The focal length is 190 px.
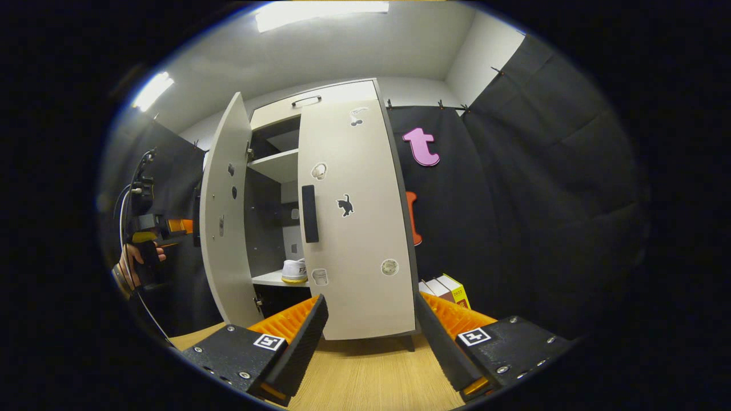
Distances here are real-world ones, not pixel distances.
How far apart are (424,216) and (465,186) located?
0.328 metres

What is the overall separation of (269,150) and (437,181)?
0.904 m

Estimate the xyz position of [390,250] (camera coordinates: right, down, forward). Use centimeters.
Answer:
(6.2, 11.7, 45.3)

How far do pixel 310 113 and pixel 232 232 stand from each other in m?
0.537

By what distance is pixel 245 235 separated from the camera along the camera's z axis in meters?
0.530

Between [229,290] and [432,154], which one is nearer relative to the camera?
[229,290]

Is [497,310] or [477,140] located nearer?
[497,310]

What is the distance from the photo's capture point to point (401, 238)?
0.457 meters

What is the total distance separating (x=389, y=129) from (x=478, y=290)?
1045mm

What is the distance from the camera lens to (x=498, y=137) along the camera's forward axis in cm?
78.6

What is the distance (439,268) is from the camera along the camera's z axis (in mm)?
891

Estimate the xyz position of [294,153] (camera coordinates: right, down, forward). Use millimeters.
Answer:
(-254, -225, 581)

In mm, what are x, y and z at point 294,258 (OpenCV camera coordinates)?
(-339, 259, 786)

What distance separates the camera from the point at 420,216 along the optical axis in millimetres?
954

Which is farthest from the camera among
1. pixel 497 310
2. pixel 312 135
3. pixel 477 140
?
pixel 477 140

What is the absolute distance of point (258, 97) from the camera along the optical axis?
138.6 cm

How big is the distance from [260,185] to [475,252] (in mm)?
1140

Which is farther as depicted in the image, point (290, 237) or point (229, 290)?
point (290, 237)

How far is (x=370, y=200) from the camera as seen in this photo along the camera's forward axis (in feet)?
1.564

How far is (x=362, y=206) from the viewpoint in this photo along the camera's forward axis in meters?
0.475

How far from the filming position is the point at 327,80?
1514 millimetres

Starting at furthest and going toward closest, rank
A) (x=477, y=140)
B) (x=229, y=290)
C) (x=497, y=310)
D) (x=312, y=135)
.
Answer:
(x=477, y=140) → (x=497, y=310) → (x=312, y=135) → (x=229, y=290)

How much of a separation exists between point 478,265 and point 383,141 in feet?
2.933
